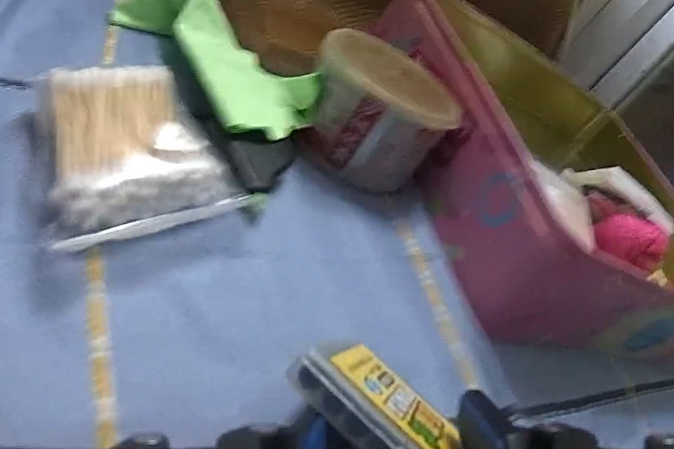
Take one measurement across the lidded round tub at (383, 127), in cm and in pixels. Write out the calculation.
Actual size ≈ 7.4 cm
Edge pixels: (319, 67), (423, 160)
Apparent size = √((423 - 319)² + (160 - 67)²) = 140 px
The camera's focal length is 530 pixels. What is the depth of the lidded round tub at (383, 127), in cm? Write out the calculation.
Distance = focal length · actual size / apparent size = 530 · 7.4 / 140 = 28.0 cm
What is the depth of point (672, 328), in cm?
32.4
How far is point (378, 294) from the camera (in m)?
0.24
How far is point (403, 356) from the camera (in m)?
0.22
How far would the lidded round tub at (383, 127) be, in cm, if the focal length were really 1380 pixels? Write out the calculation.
Distance = focal length · actual size / apparent size = 1380 · 7.4 / 140 = 72.9 cm
